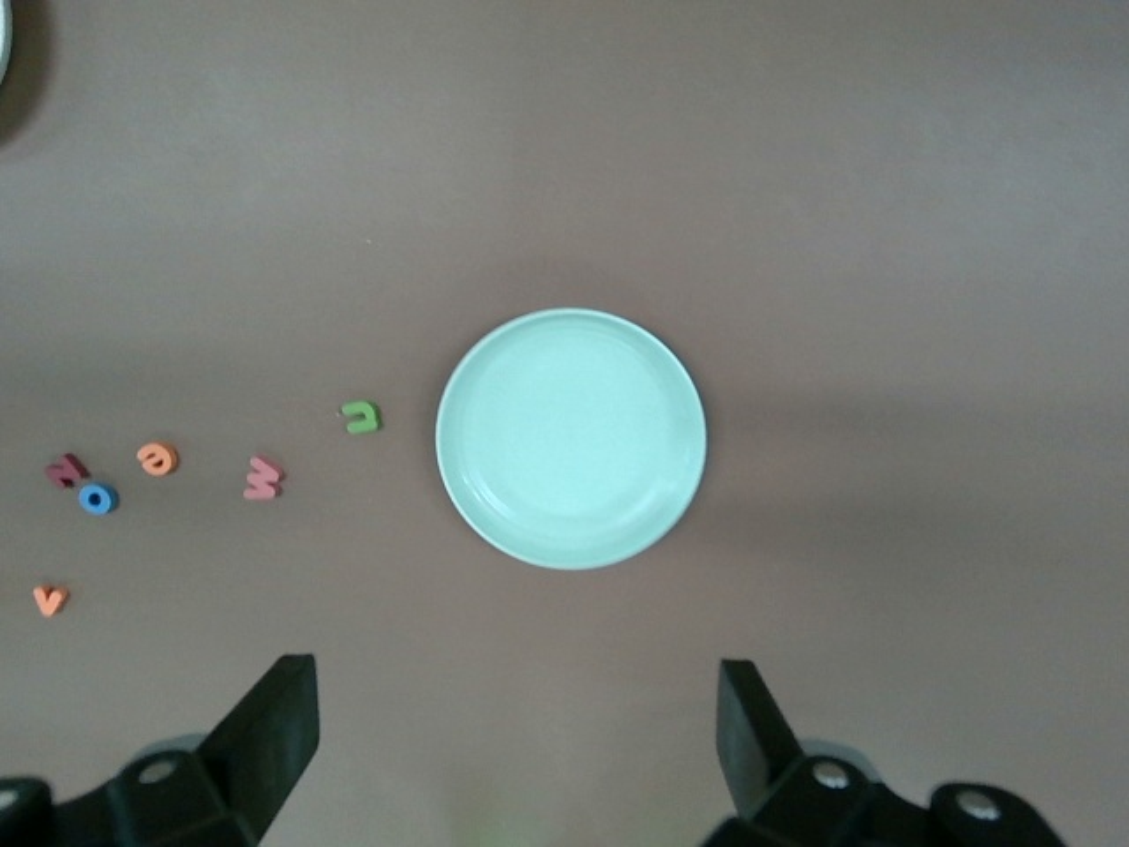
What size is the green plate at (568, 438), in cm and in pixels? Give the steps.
True size: about 20.0 cm
Edges: (434, 439), (706, 439)
Size in the image = 706 - 434 = 272 px
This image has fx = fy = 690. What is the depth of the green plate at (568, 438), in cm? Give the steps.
Depth = focal length * true size / size in the image = 690 * 20.0 / 272 = 50.7 cm
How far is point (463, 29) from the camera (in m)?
0.457
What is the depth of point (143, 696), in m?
0.594
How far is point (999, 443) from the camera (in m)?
0.522
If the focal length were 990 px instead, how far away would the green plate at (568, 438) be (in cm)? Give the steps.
Depth = focal length * true size / size in the image = 990 * 20.0 / 272 = 72.8 cm
